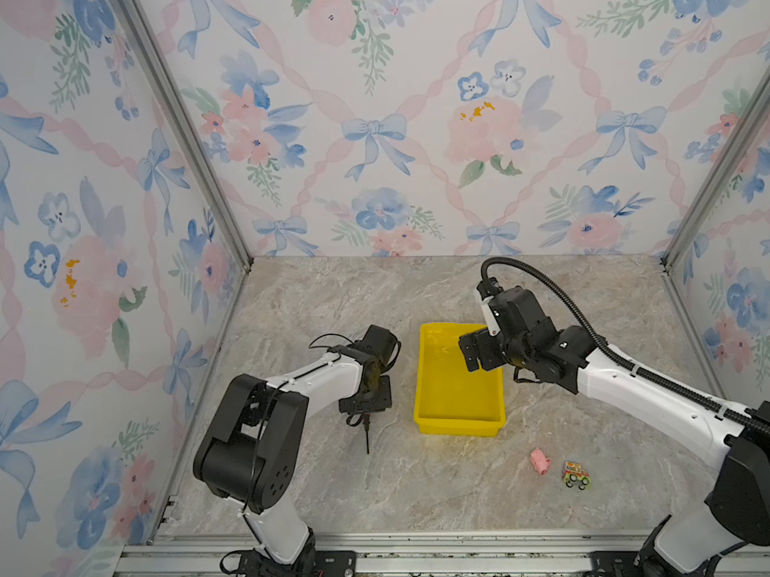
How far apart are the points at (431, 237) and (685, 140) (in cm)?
63.6
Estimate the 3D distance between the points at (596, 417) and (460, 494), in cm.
33.3
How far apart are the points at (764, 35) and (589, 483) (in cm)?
89.5
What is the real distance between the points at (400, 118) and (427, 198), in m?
0.215
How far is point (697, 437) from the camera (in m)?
0.473
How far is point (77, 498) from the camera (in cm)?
67.0
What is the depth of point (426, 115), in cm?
94.7
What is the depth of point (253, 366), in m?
1.020
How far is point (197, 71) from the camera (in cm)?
87.3
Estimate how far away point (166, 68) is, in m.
0.855
